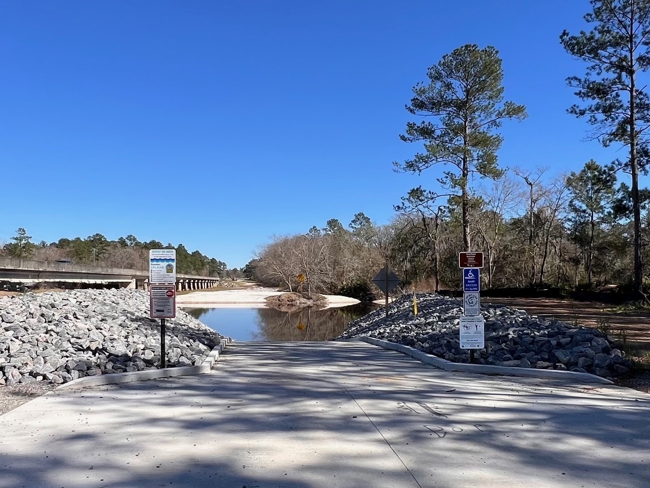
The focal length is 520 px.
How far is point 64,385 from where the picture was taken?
288 inches

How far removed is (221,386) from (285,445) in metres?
3.15

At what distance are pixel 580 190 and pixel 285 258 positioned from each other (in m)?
39.9

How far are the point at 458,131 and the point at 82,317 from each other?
23743 mm

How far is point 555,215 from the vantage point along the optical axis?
47999 millimetres

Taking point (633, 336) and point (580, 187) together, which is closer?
point (633, 336)

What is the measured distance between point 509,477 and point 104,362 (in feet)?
22.3

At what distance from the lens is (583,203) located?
4620cm

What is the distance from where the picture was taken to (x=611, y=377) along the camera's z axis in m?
9.08

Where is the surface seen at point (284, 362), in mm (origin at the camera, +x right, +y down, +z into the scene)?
(-865, 2456, 10763)

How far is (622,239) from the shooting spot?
44.8 m

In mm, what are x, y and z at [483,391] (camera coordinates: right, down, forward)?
(2167, 2048, 7533)

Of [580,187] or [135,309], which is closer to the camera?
[135,309]

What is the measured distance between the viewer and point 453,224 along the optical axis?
34625 millimetres

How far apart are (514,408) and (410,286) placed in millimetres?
47225

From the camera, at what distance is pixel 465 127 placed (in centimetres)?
3017

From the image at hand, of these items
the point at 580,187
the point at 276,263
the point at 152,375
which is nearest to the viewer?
the point at 152,375

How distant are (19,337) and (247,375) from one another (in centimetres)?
442

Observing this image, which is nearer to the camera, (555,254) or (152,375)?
(152,375)

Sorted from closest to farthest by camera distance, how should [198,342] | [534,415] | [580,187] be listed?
[534,415] → [198,342] → [580,187]

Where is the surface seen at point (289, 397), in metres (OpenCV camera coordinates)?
(-0.47, 2.00, 6.75)

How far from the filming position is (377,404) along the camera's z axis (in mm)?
6429

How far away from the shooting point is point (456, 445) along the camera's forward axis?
16.1 ft
